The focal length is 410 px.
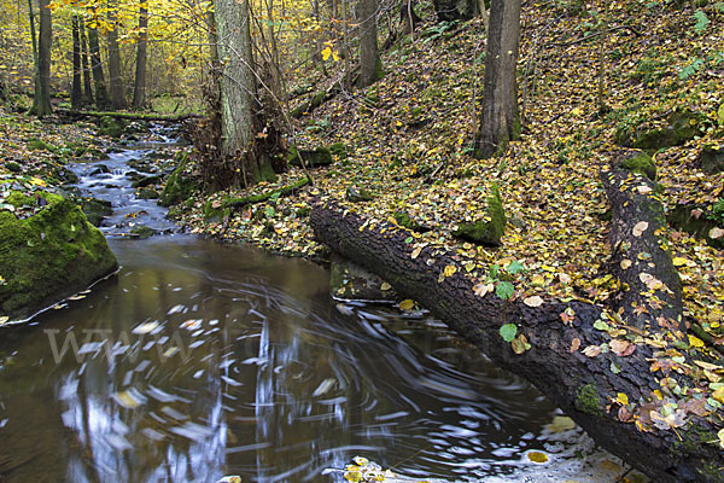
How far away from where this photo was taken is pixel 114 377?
4043mm

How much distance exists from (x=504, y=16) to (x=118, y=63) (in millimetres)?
21051

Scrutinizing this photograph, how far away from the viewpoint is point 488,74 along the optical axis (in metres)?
7.79

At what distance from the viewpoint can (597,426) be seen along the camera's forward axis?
9.08 ft

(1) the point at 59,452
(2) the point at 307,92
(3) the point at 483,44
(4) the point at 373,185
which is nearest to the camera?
(1) the point at 59,452

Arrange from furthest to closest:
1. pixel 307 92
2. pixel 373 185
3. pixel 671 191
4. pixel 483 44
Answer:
pixel 307 92 > pixel 483 44 > pixel 373 185 > pixel 671 191

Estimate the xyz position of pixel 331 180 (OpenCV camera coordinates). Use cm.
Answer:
(-71, -140, 939)

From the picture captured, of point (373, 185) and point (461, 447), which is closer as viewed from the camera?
point (461, 447)

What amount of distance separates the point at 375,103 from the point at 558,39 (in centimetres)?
488

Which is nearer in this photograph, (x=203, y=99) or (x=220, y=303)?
(x=220, y=303)

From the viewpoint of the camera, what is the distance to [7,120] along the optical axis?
47.3 feet

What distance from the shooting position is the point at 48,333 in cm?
469

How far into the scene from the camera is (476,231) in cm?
495

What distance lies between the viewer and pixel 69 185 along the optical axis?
10641 mm

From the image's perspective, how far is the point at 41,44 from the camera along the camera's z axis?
51.3 ft

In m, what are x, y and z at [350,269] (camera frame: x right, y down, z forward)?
(-0.17, 0.41, 5.96)

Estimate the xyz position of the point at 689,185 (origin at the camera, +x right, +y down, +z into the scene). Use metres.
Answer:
(4.02, -0.69, 5.01)

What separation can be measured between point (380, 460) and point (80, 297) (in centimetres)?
480

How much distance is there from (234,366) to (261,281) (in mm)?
2381

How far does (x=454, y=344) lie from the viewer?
4723mm

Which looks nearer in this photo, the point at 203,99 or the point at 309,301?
the point at 309,301

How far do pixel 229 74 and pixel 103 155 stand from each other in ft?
25.6

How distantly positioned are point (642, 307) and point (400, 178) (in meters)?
5.94
